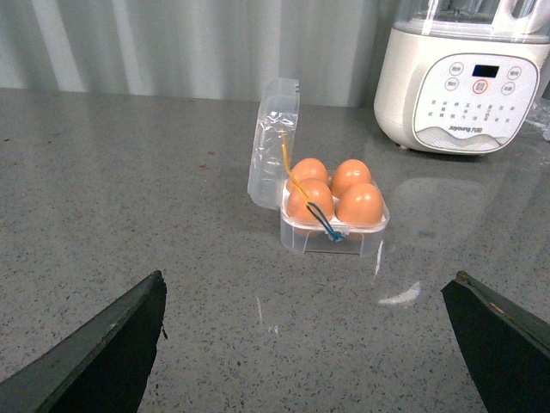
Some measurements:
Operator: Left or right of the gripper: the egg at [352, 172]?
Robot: Right.
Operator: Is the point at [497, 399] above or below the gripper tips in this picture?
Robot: Below.
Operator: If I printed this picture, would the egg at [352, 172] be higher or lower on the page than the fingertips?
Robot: Higher.
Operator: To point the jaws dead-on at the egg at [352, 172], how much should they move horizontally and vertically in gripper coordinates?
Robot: 2.7 in to the right and 2.6 in down.
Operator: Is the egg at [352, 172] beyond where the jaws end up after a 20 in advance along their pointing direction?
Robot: No.
